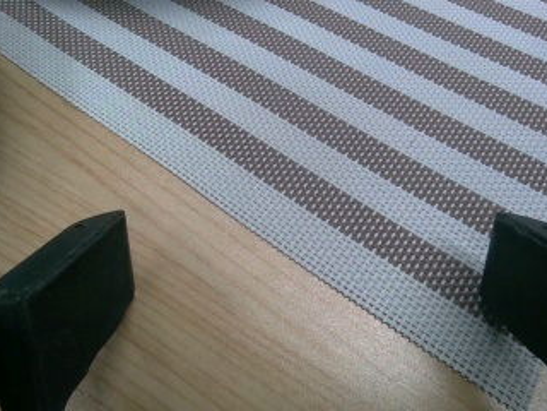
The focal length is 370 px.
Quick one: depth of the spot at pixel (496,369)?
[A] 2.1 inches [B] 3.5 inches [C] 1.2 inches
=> [B] 3.5 inches
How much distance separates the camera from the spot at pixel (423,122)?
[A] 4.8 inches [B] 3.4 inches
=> [A] 4.8 inches
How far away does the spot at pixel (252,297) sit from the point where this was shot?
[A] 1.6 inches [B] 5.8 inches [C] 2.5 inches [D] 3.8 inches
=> [D] 3.8 inches
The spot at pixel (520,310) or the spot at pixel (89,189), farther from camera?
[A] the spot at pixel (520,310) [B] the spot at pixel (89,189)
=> [B] the spot at pixel (89,189)
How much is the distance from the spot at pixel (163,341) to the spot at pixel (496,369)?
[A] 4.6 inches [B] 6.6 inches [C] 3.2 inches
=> [C] 3.2 inches
